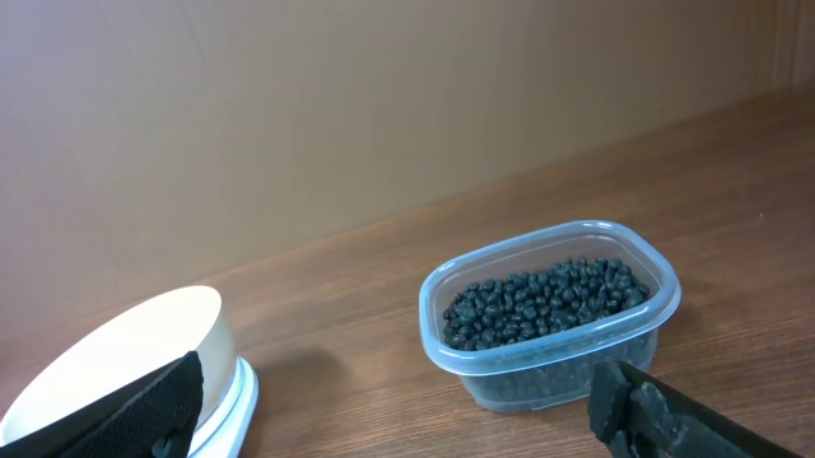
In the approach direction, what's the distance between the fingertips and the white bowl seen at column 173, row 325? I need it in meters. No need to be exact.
Approx. 0.25 meters.
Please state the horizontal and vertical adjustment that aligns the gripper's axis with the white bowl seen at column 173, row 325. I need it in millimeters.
Go 226 millimeters to the left and 181 millimeters down.
